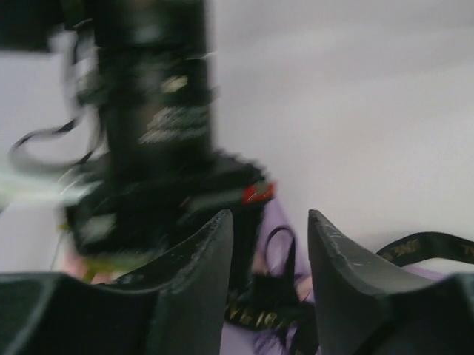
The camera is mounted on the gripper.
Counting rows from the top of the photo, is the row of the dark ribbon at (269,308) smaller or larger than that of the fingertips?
Larger
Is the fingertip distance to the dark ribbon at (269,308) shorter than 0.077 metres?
Nope
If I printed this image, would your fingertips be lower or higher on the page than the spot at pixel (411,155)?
Lower
